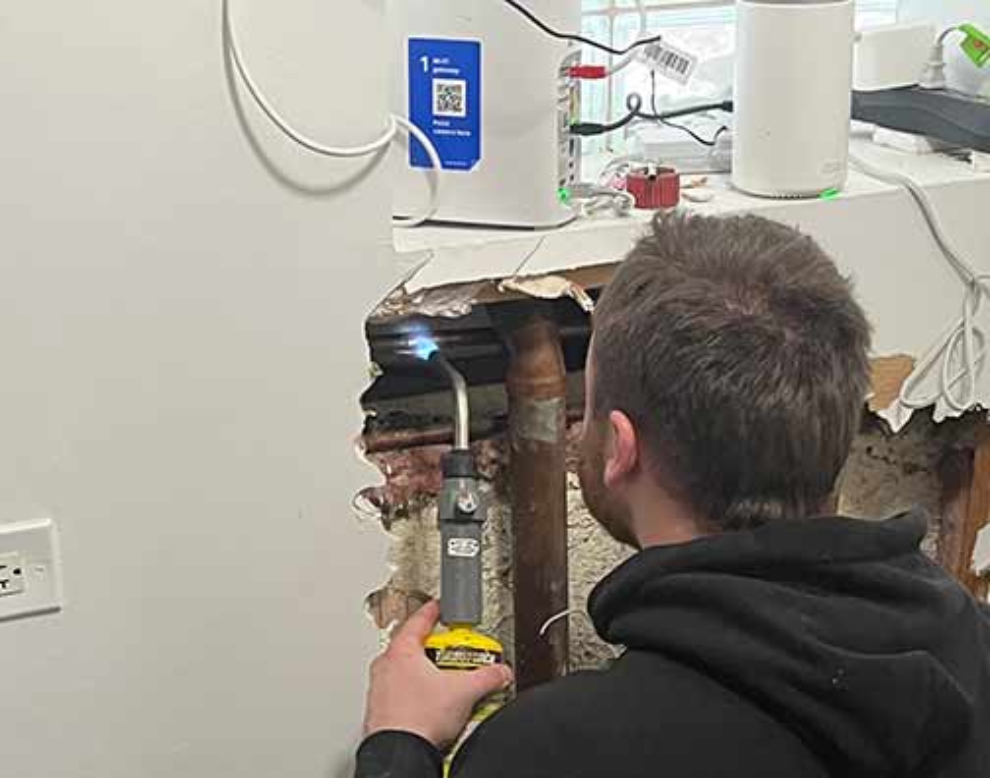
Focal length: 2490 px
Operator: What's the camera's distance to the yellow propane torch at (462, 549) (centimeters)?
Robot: 217.3cm
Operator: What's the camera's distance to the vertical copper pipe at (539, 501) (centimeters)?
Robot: 228.8cm
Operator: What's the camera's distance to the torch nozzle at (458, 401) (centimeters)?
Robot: 223.4cm
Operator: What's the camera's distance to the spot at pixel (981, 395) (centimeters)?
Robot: 247.8cm
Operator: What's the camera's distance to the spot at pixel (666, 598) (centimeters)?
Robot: 177.0cm
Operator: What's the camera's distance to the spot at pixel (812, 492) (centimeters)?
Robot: 182.8cm
